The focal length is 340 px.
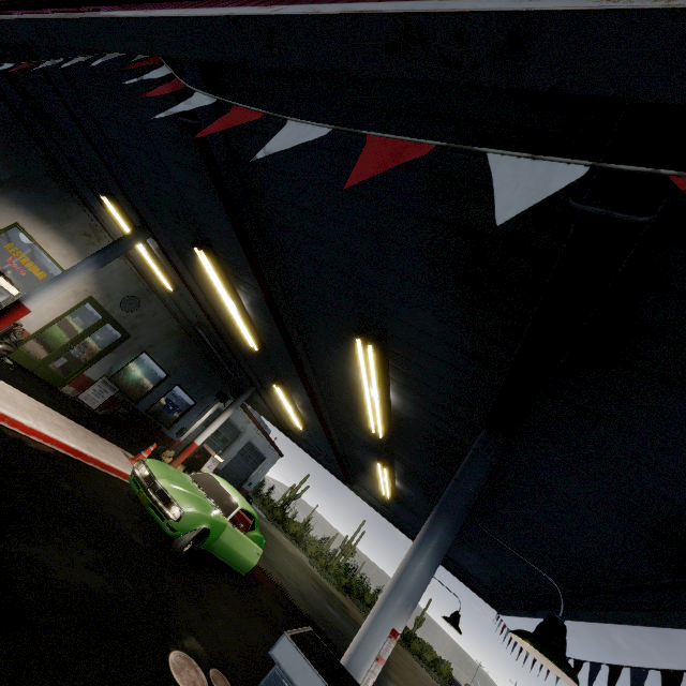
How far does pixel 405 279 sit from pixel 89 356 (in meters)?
11.7

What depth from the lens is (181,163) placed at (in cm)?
455

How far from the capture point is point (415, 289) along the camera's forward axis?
322 centimetres

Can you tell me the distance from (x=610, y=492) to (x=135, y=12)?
20.1ft

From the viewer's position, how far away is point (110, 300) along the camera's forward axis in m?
10.6

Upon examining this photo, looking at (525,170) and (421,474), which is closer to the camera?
(525,170)

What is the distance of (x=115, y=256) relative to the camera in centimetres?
675

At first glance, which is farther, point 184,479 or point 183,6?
point 184,479

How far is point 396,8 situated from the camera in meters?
1.60

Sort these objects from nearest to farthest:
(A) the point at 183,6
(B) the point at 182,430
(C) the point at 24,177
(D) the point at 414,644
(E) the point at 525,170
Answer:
(E) the point at 525,170 → (A) the point at 183,6 → (C) the point at 24,177 → (B) the point at 182,430 → (D) the point at 414,644

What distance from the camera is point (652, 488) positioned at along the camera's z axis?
297cm

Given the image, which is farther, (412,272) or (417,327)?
(417,327)

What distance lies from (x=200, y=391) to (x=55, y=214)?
8.60 meters

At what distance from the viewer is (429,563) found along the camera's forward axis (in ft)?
9.83

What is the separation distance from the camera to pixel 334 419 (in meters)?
8.56

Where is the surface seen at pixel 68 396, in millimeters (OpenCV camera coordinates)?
(-8723, 1683, 10883)

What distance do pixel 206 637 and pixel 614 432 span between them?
6.40m

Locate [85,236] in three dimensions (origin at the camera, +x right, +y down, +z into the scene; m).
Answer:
(-7.06, -2.92, 9.39)

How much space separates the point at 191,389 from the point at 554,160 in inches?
619

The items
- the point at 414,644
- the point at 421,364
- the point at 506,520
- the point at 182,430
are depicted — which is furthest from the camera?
the point at 414,644

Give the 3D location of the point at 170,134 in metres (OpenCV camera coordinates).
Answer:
(-2.11, -2.56, 4.21)

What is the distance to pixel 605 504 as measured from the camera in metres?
3.58

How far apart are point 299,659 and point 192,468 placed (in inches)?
425
